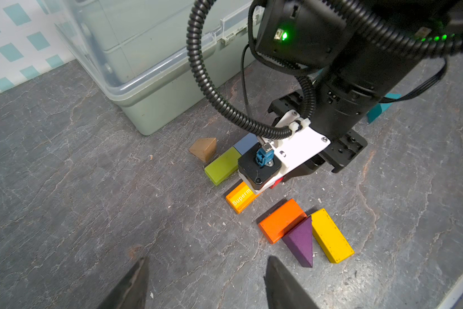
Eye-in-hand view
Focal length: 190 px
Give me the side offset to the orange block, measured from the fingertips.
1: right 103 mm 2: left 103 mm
1
